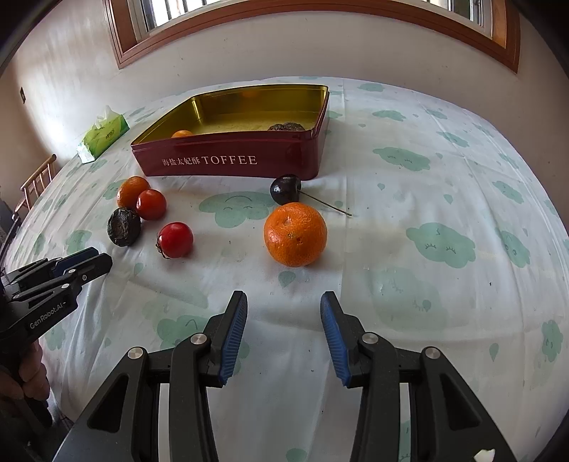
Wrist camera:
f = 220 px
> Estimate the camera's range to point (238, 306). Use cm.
10
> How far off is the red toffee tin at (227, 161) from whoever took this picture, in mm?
203
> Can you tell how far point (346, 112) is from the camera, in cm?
30
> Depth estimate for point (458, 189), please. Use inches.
7
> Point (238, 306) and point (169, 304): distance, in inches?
3
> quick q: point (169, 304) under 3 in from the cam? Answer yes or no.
No
